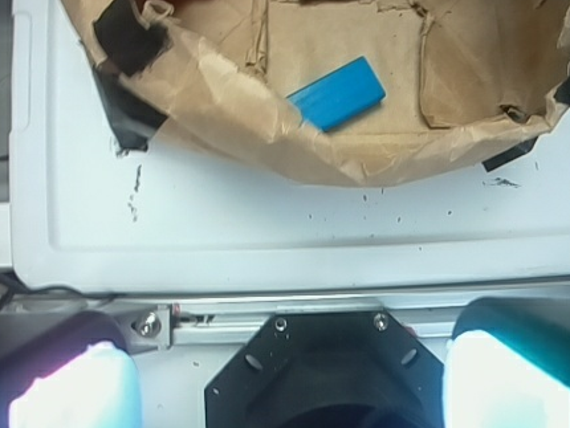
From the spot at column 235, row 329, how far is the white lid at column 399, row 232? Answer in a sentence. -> The spot at column 235, row 329 and the white lid at column 399, row 232 sit about 11.9 centimetres from each other.
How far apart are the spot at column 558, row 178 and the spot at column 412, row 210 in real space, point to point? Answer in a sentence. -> Measured in 3D, the distance from the spot at column 558, row 178 to the spot at column 412, row 210 is 9.8 centimetres.
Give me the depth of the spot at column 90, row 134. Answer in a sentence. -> From the viewpoint of this photo, the spot at column 90, row 134 is 27.6 centimetres away.
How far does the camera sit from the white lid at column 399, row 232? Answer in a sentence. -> The white lid at column 399, row 232 appears at a camera distance of 27.8 centimetres.
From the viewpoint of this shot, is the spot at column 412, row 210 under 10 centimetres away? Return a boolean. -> False
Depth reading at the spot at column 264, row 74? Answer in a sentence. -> Seen from the camera, the spot at column 264, row 74 lies at a depth of 27.5 centimetres.
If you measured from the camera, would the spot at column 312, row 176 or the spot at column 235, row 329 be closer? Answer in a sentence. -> For the spot at column 312, row 176 versus the spot at column 235, row 329, closer to the camera is the spot at column 312, row 176.
